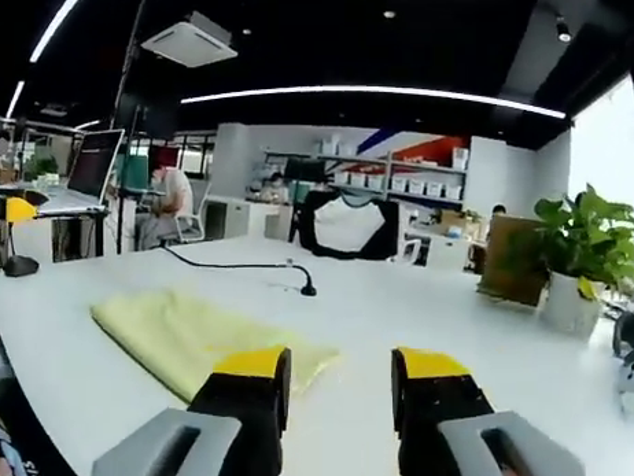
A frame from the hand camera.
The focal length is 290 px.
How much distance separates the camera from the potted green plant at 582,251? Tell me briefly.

The potted green plant at 582,251 lies at roughly 17.5 in from the camera.

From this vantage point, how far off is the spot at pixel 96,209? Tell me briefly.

From the viewpoint of this photo, the spot at pixel 96,209 is 26.6 in away.

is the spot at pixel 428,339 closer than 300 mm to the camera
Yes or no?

No.

